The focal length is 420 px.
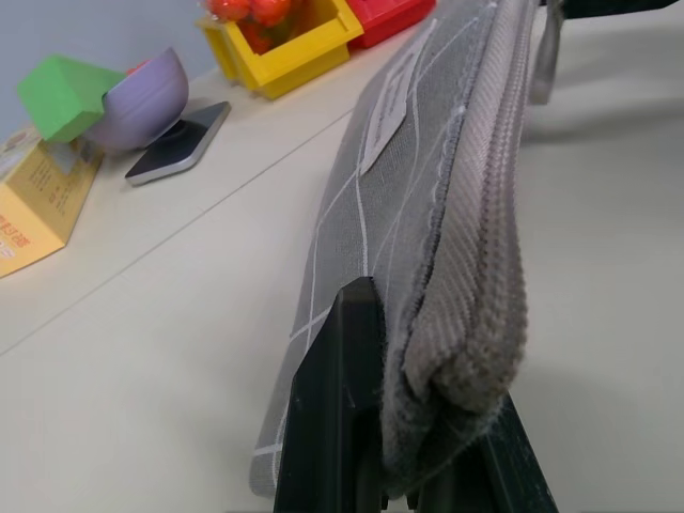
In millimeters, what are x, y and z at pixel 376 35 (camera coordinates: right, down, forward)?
(36, -238, 450)

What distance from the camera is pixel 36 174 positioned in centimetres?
35.0

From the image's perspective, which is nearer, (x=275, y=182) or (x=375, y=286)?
(x=375, y=286)

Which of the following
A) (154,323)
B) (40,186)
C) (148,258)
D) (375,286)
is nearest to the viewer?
(375,286)

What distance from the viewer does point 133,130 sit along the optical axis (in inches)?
16.19

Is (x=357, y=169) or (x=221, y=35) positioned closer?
(x=357, y=169)

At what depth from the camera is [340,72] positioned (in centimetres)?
43.5

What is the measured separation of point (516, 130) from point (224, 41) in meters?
0.48

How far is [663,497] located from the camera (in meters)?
0.09

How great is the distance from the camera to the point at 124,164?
44.6cm

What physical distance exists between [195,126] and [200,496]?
0.38 meters

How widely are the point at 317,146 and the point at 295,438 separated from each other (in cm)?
27.9

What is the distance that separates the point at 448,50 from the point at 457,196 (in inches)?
2.80

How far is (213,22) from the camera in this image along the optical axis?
1.416ft

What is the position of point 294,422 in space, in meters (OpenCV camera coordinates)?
(-0.007, 0.025, 0.062)

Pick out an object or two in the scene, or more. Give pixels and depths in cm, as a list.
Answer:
- white label (393, 107): 13.4 cm

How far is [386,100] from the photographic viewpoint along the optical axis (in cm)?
14.4

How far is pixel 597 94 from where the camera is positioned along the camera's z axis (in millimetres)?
224
